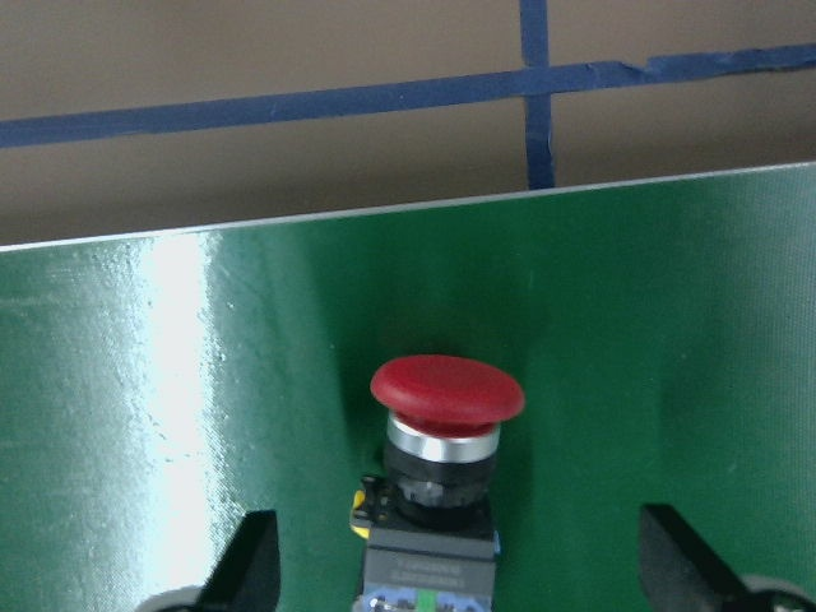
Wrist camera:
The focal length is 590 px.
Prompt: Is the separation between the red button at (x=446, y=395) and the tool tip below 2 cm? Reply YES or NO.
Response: NO.

